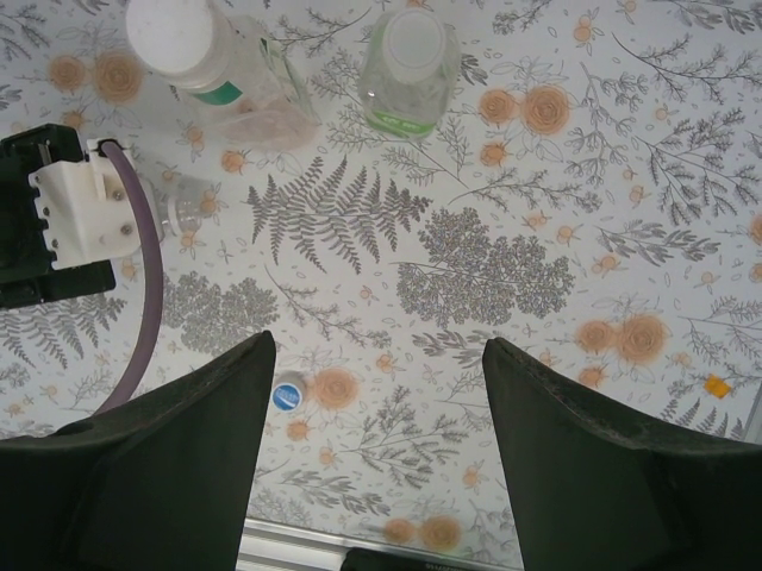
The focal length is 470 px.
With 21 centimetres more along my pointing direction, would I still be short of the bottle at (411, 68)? No
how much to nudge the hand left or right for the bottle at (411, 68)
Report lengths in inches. 0.6 inches right
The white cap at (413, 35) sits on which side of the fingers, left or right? Right
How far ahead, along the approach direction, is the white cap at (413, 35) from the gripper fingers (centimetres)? Roughly 16.4 centimetres
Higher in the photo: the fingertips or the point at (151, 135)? The point at (151, 135)
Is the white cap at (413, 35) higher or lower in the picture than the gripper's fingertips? Higher
